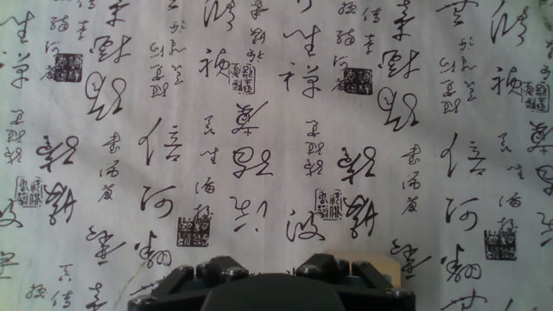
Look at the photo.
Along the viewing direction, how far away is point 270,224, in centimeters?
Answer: 39.7 centimeters.
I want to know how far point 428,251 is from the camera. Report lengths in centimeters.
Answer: 39.3 centimeters.
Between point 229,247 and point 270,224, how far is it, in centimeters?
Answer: 4.8 centimeters.
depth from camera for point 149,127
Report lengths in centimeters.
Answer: 40.7 centimeters.
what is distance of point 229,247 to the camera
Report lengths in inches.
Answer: 15.5 inches.
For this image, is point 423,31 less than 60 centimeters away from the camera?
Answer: Yes.
